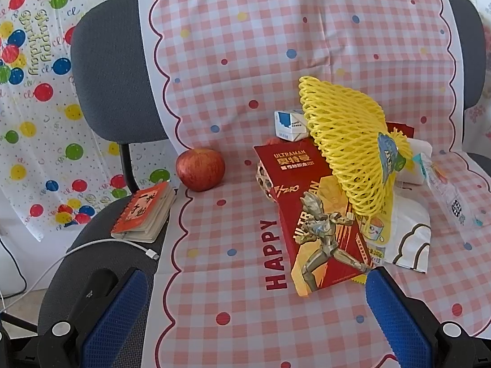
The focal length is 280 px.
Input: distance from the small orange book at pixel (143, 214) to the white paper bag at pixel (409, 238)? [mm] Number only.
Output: 360
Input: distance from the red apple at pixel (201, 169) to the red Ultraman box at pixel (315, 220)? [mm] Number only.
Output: 218
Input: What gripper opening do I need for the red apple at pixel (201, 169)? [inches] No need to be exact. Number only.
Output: 3
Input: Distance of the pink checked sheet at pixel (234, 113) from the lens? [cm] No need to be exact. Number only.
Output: 43
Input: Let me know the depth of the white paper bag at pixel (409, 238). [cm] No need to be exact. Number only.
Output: 30
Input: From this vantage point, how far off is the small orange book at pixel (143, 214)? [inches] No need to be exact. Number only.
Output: 15
